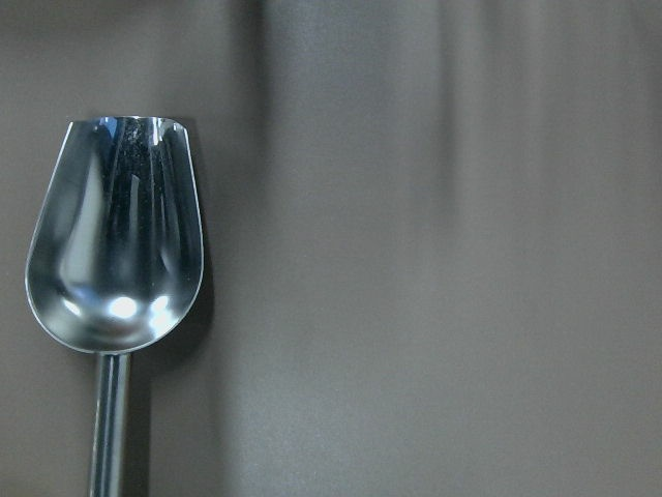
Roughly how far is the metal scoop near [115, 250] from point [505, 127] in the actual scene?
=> It's about 259 millimetres.
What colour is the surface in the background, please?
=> Brownish grey
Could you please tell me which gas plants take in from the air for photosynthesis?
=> Carbon dioxide
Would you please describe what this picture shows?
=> A shiny metal scoop with a slim handle lies on the left side of a plain, smooth surface with soft reflections.
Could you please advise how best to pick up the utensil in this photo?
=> Grip it firmly by its slim handle and keep the open end level if it is holding anything.
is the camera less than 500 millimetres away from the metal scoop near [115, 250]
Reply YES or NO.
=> YES.
